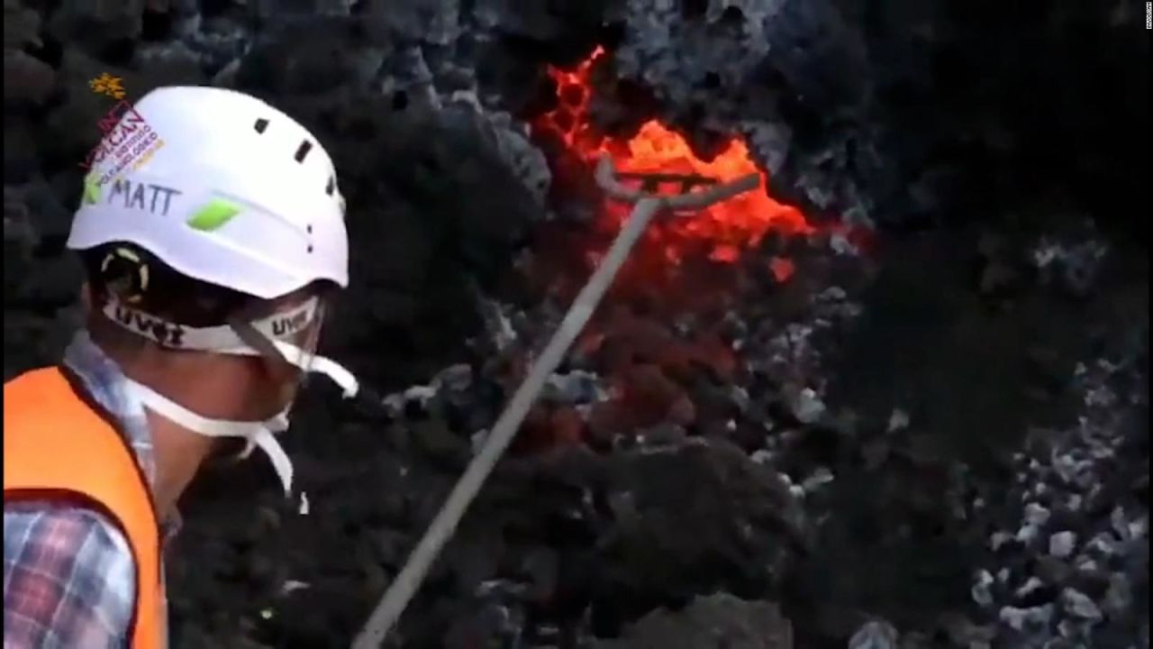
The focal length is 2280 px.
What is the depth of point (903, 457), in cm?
285.1
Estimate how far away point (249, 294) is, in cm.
207.0
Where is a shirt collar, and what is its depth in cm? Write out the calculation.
Pixel: (119, 406)
Endpoints: (77, 333), (179, 526)
Span in pixels = √((179 - 77)² + (526 - 333)²) = 218 px
Physical span ≈ 19.3 cm
Depth = focal length × physical span / span in pixels = 2280 × 19.3 / 218 = 201.9 cm
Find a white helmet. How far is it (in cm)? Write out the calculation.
Pixel: (221, 229)
Endpoints: (168, 90), (289, 485)
Span in pixels = √((289 - 168)² + (485 - 90)²) = 413 px
Physical span ≈ 37.6 cm
Depth = focal length × physical span / span in pixels = 2280 × 37.6 / 413 = 207.6 cm
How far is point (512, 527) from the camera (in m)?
2.86
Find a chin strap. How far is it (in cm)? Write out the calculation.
Pixel: (235, 346)
Endpoints: (104, 312), (355, 395)
Span in pixels = √((355 - 104)² + (395 - 312)²) = 264 px
Physical span ≈ 24.1 cm
Depth = focal length × physical span / span in pixels = 2280 × 24.1 / 264 = 208.1 cm
